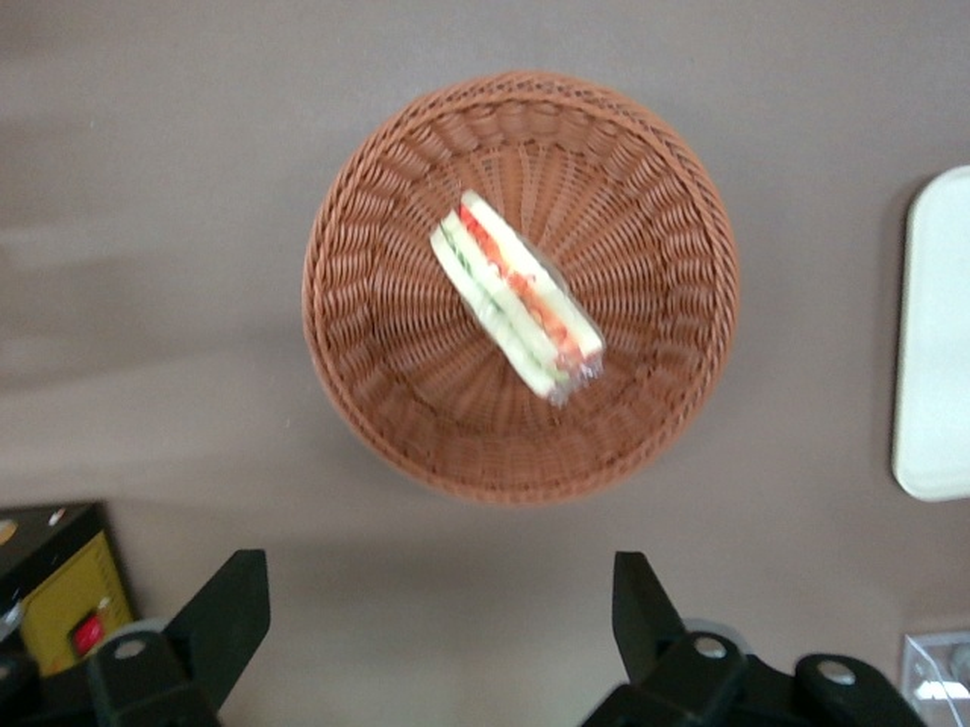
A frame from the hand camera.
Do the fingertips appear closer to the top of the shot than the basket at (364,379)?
No.
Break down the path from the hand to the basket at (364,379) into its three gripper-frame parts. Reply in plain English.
Estimate: 3.0 in to the left, 0.1 in up and 10.6 in forward.
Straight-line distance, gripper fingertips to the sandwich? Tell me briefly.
Looks like 8.4 in.
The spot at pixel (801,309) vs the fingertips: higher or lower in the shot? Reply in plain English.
The spot at pixel (801,309) is higher in the shot.
